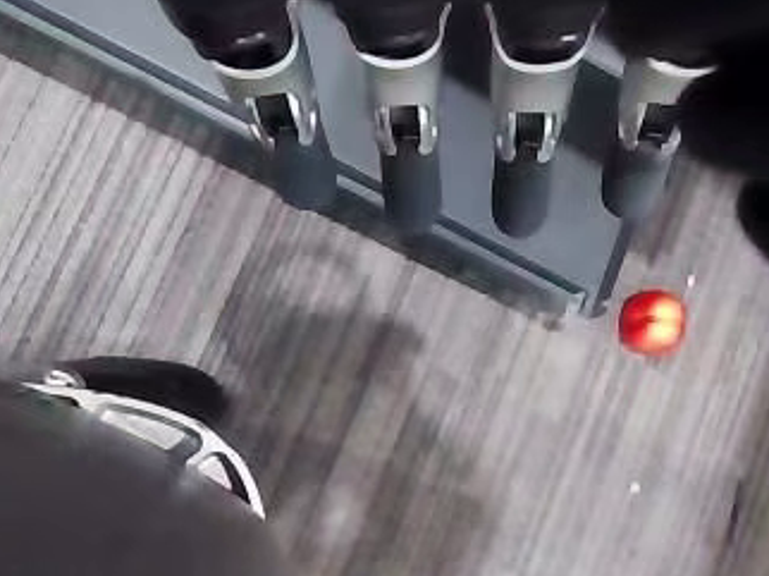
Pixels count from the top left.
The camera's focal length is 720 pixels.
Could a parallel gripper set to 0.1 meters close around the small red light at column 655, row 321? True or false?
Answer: true
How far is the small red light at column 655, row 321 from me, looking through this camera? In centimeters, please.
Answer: 66 centimeters
